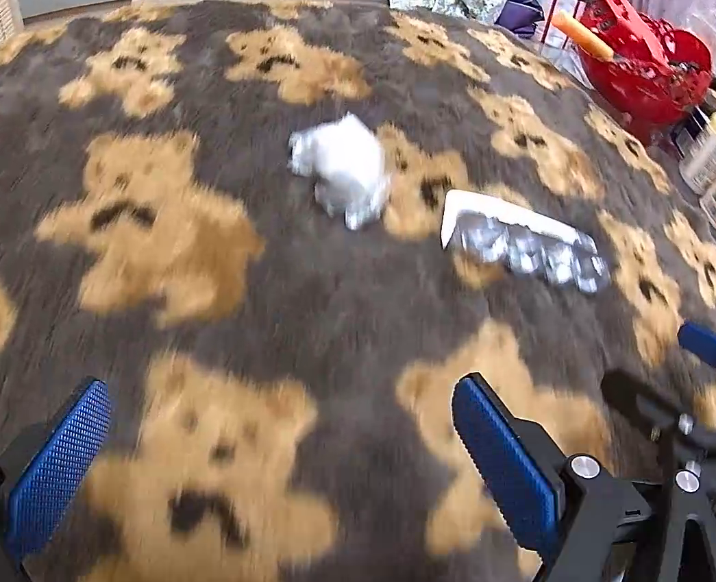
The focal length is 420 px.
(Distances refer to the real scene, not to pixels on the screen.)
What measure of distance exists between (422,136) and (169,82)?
182 mm

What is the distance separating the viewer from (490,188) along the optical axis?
0.26 metres

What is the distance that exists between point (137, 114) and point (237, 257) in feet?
0.44

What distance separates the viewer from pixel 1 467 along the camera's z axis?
5.6 cm

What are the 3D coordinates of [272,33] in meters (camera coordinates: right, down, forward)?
(-0.067, -0.222, 0.312)

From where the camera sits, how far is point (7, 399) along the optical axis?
12.6cm

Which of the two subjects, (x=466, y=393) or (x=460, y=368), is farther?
(x=460, y=368)

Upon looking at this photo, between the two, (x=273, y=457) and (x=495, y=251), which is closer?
(x=273, y=457)

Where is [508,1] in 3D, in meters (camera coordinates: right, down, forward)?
(0.581, -0.986, 1.164)

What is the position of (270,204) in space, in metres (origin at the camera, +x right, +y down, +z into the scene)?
(-0.044, -0.045, 0.211)

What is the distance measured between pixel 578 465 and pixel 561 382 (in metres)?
0.14

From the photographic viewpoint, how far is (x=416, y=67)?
1.080 feet

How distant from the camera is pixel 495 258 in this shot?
8.69 inches

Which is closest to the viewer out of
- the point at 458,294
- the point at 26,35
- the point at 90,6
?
the point at 458,294

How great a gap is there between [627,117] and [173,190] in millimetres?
537

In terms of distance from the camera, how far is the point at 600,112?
1.298ft

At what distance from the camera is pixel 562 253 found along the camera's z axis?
21.7cm

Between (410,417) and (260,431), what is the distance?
61 millimetres

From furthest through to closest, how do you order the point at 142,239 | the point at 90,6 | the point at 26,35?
1. the point at 90,6
2. the point at 26,35
3. the point at 142,239

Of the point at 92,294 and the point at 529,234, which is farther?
the point at 529,234

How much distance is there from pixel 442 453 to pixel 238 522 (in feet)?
0.28

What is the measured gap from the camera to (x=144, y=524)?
0.12 meters

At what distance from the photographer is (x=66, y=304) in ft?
0.51
